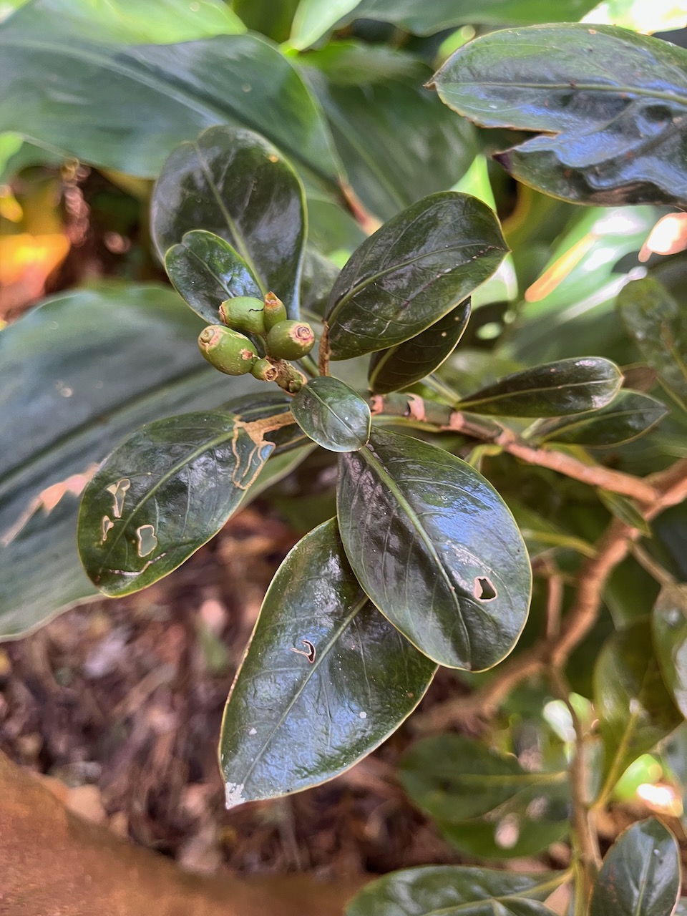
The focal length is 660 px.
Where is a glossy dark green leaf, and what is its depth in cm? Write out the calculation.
Position in the image: (316, 679)
Edges: (272, 797), (335, 522)
Span in pixels = √((335 - 272)² + (797 - 522)²) = 282 px
True span ≈ 7.8 cm
Depth = focal length · true span / span in pixels = 660 · 7.8 / 282 = 18.3 cm
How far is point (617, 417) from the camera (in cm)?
24.0
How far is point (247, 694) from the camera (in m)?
0.181
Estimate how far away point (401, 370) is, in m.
0.214
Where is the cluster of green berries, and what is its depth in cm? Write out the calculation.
Position in the image: (259, 325)
Edges: (205, 328), (308, 353)
Span in pixels = √((308 - 205)² + (353 - 328)²) = 106 px
True span ≈ 2.7 cm
Depth = focal length · true span / span in pixels = 660 · 2.7 / 106 = 16.8 cm
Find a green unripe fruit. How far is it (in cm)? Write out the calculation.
Position in the image: (227, 350)
Edges: (200, 333), (252, 366)
Span in pixels = √((252 - 200)² + (366 - 333)²) = 62 px
True span ≈ 1.5 cm
Depth = focal length · true span / span in pixels = 660 · 1.5 / 62 = 16.0 cm
